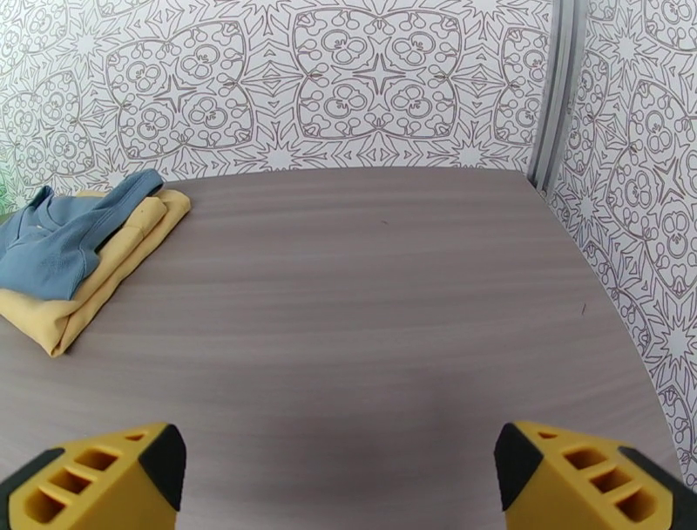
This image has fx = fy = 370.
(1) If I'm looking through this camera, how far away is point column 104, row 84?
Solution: roughly 33.4 cm
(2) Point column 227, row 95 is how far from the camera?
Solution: roughly 37.4 cm
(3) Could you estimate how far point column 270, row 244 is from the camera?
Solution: roughly 31.5 cm
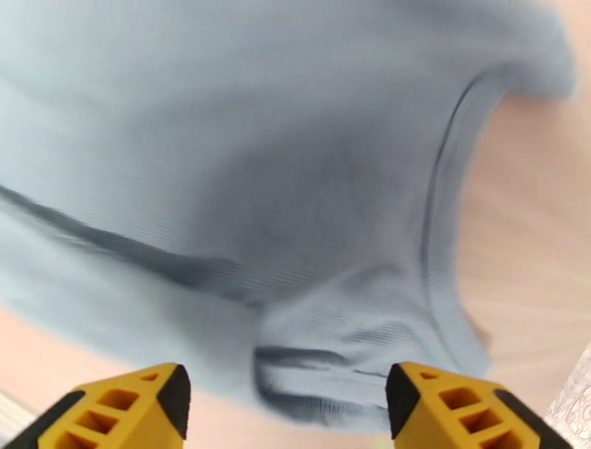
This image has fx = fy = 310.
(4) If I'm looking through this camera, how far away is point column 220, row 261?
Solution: roughly 12.9 cm
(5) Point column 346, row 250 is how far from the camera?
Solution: roughly 13.4 cm
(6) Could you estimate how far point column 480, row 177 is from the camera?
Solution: roughly 13.4 cm
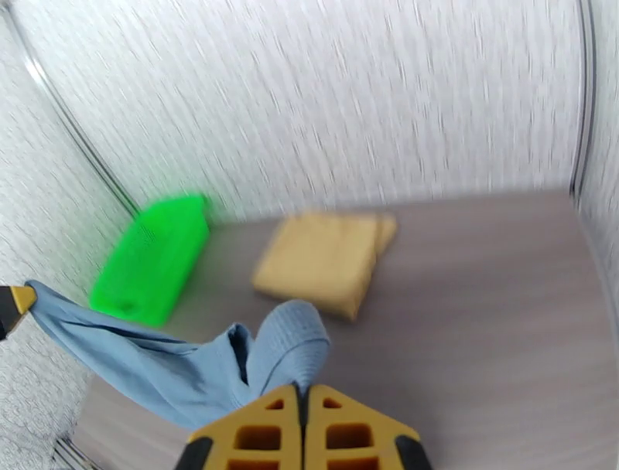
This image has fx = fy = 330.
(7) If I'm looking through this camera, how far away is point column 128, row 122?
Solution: roughly 66.0 cm
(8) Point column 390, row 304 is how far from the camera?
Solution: roughly 51.4 cm
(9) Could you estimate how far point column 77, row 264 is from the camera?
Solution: roughly 70.7 cm
